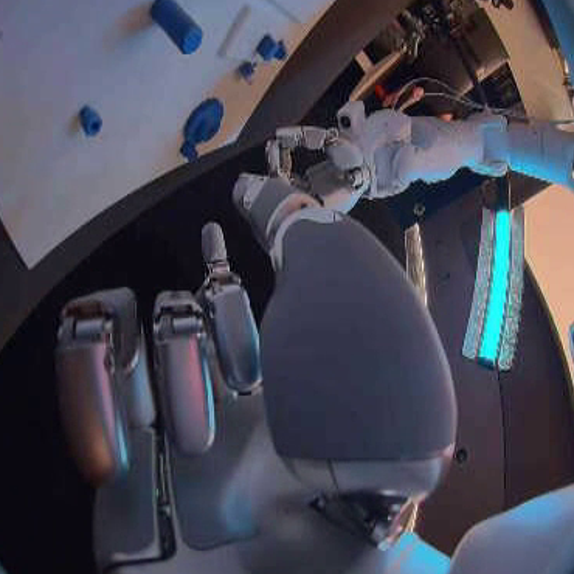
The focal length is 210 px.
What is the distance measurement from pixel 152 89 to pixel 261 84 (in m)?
0.213

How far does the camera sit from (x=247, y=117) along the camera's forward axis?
0.347 meters

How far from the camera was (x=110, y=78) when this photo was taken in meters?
0.081

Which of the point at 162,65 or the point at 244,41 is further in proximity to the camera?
the point at 244,41

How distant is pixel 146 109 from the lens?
13.7 cm

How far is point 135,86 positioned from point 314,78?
19.36 inches

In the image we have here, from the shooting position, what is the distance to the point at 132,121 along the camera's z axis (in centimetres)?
13.3

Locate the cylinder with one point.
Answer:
[176,25]

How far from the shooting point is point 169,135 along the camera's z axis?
0.201 metres

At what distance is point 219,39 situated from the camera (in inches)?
5.39

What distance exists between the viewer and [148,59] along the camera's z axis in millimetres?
97

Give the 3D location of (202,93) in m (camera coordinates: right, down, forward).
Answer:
(-0.096, -0.179, 0.188)

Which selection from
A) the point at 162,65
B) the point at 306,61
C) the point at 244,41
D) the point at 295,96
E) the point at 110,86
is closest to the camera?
the point at 110,86

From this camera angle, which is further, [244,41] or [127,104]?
[244,41]

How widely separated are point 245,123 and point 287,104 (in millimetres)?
180

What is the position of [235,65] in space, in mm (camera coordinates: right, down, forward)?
(-59, -211, 190)

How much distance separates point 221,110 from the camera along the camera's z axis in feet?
0.760

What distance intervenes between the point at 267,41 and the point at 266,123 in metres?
0.312
